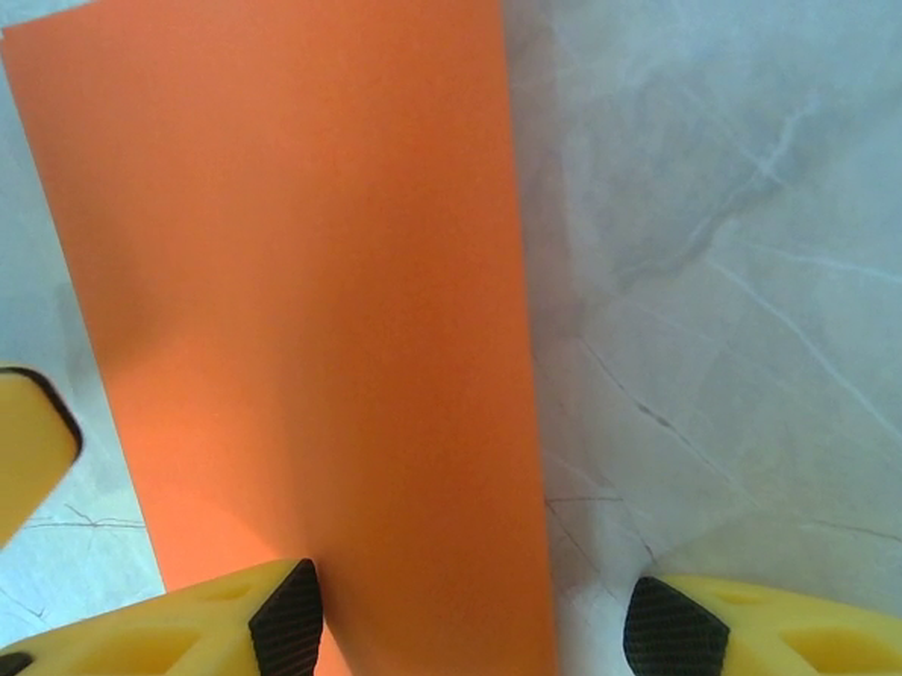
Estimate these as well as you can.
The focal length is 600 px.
### The gripper tips — how far from the orange sheet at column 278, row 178?
[A] 13.0 cm [B] 24.7 cm [C] 6.8 cm [D] 3.6 cm
[C] 6.8 cm

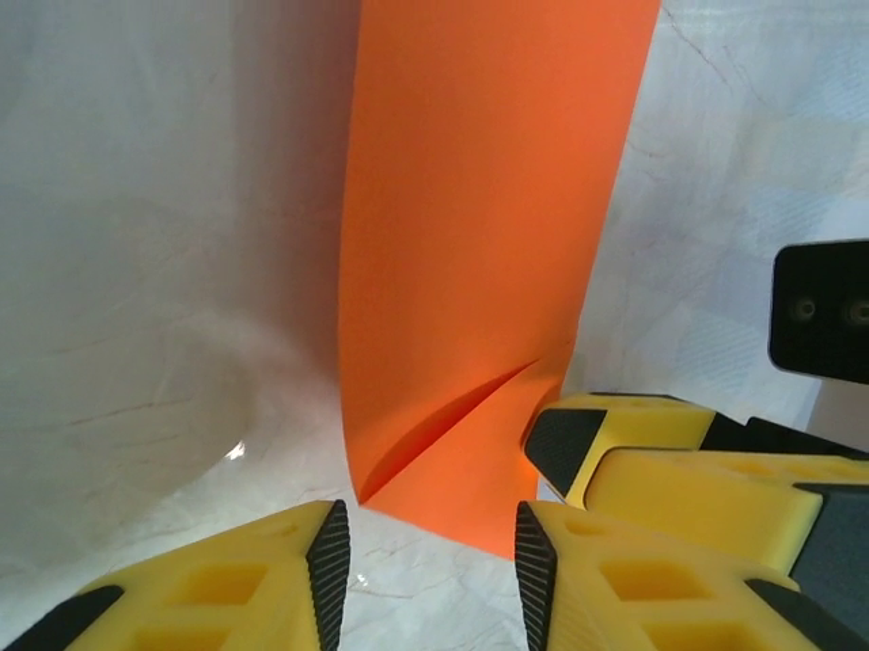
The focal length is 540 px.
### The gripper tips — how far from the orange paper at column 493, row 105?
[A] 16.7 cm [B] 8.1 cm [C] 4.0 cm [D] 1.9 cm
[B] 8.1 cm

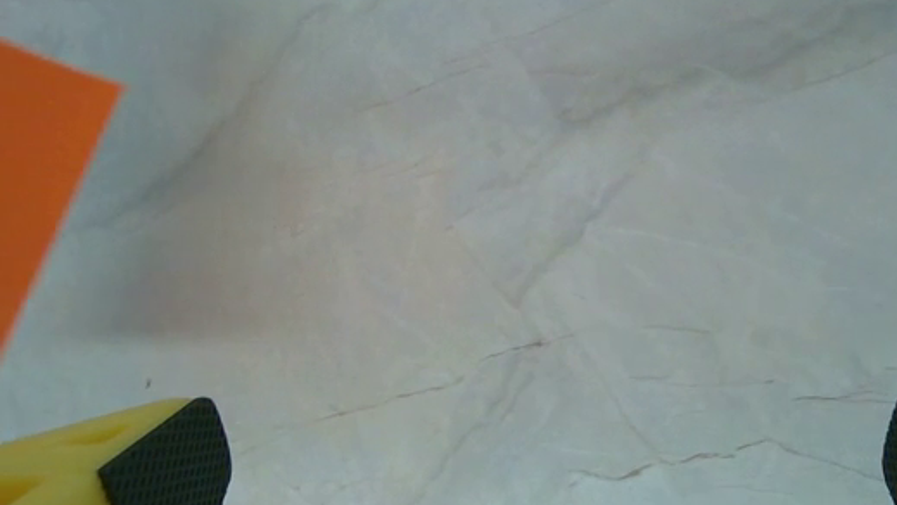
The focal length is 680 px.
### The gripper tips — how far from the orange paper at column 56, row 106?
[A] 12.0 cm [B] 22.0 cm [C] 74.7 cm [D] 40.6 cm
[B] 22.0 cm

